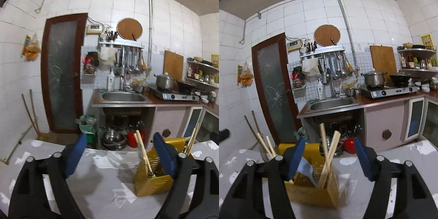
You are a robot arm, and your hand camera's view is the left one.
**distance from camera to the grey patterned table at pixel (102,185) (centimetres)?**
25.7cm.

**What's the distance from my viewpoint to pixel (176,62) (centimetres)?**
131.9cm.

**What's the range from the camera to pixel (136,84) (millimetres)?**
1379mm.

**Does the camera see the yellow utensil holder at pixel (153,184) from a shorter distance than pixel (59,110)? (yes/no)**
Yes.

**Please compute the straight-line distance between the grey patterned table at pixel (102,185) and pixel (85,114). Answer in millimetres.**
1332mm.

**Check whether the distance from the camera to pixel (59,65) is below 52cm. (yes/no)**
No.

